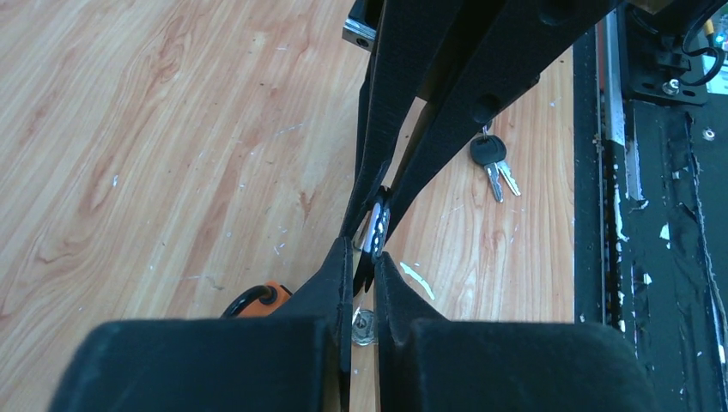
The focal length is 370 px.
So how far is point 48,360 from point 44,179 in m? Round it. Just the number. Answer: 0.14
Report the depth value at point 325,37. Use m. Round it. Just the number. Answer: 0.35
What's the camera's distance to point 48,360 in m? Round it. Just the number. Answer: 0.23
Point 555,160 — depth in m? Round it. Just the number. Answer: 0.30
